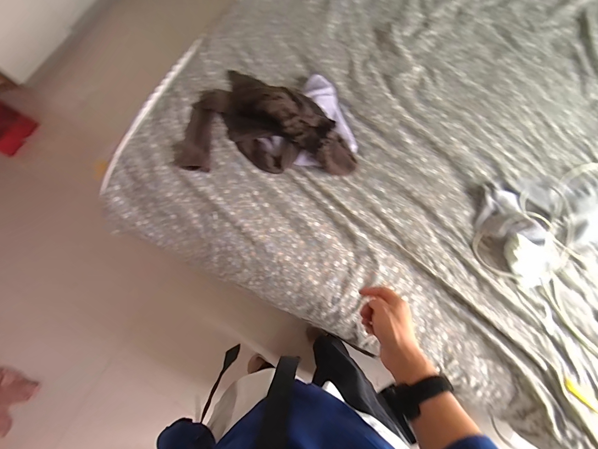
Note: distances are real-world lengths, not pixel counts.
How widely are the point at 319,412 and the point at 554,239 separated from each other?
2.500 feet

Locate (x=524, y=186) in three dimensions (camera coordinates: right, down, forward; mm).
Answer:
(596, -100, 774)

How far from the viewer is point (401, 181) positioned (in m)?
0.81

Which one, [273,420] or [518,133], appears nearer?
[273,420]

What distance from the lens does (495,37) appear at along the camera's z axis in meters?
0.96

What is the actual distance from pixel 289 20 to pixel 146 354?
1562mm

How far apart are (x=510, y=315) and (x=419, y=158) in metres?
0.46

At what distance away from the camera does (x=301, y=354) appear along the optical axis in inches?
71.92

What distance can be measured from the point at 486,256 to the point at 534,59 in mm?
675

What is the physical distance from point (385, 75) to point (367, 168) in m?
0.32

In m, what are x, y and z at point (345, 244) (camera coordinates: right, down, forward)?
(0.123, 0.052, 0.775)

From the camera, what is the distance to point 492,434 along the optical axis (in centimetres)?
119.2

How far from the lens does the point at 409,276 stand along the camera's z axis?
0.75m

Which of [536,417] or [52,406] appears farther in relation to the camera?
[52,406]

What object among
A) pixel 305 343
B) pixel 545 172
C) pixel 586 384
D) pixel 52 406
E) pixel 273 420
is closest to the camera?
pixel 273 420

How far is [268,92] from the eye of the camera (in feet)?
2.72

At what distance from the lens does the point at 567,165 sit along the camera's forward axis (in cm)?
81.4

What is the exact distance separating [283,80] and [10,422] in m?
1.88

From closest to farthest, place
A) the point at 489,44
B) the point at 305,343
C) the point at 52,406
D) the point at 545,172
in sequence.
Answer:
the point at 545,172
the point at 489,44
the point at 52,406
the point at 305,343

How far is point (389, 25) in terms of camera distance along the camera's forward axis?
96.4cm

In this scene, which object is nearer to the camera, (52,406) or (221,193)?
(221,193)

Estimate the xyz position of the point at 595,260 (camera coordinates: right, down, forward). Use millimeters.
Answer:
(765, 93, 757)

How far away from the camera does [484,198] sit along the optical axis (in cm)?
78.3
